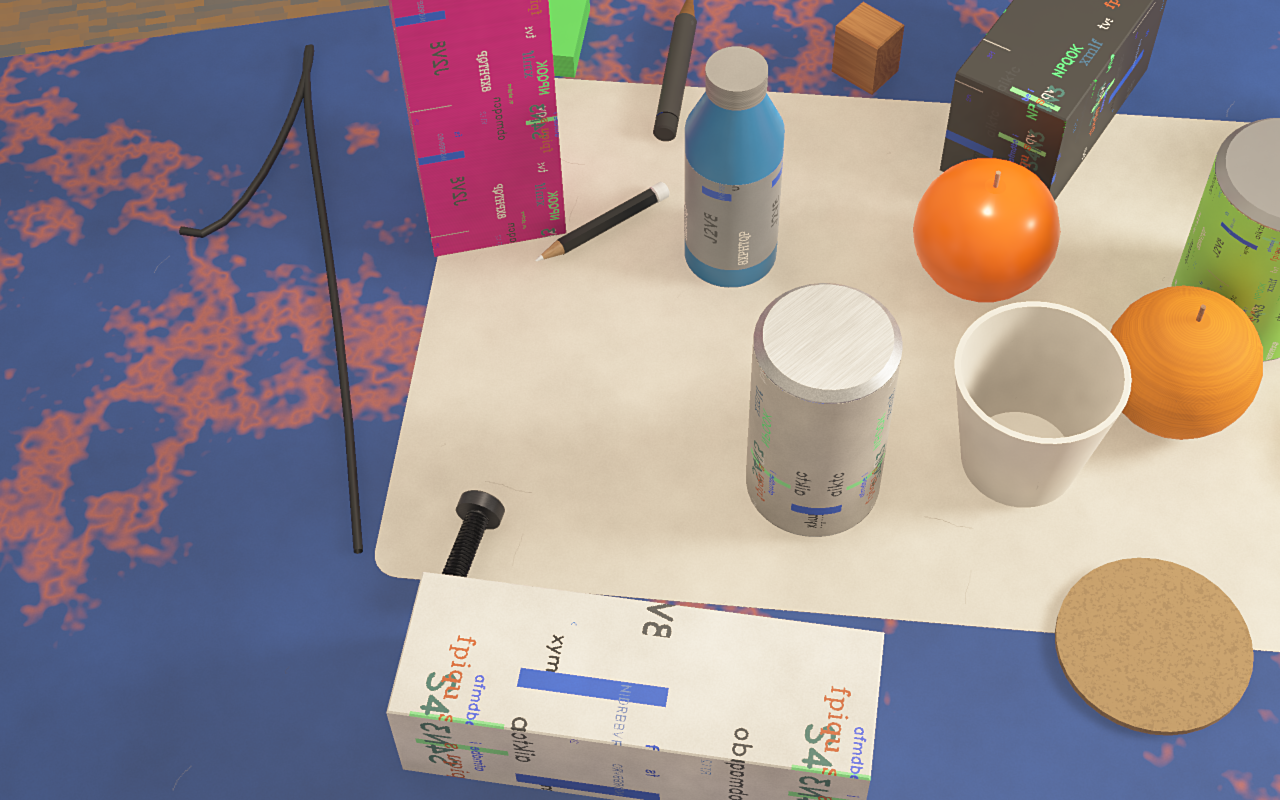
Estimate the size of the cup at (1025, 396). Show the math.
True size ≈ 9.6 cm
Endpoints: (969, 478), (1083, 314)
Size in pixels = √((1083 − 969)² + (478 − 314)²) = 200 px
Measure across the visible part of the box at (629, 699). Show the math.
True size ≈ 20.5 cm
Endpoints: (397, 669), (874, 732)
Size in pixels = √((874 − 397)² + (732 − 669)²) = 481 px
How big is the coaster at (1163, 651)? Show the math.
True size ≈ 8.9 cm
Endpoints: (1065, 598), (1242, 694)
Size in pixels = √((1242 − 1065)² + (694 − 598)²) = 201 px
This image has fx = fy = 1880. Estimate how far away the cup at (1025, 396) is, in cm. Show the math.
Distance from the camera = focal length × true size / size in pixels = 1880 × 9.6 / 200 = 90.2 cm
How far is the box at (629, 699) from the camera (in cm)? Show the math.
Distance from the camera = focal length × true size / size in pixels = 1880 × 20.5 / 481 = 80.1 cm
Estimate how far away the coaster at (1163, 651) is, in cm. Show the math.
Distance from the camera = focal length × true size / size in pixels = 1880 × 8.9 / 201 = 83.2 cm
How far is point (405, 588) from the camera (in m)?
0.90
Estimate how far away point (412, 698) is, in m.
0.80
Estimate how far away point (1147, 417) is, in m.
0.91
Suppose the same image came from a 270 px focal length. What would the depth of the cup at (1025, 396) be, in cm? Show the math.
Distance from the camera = focal length × true size / size in pixels = 270 × 9.6 / 200 = 13.0 cm
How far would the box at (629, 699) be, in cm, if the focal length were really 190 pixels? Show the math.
Distance from the camera = focal length × true size / size in pixels = 190 × 20.5 / 481 = 8.1 cm
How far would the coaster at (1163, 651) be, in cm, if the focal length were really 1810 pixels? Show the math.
Distance from the camera = focal length × true size / size in pixels = 1810 × 8.9 / 201 = 80.1 cm
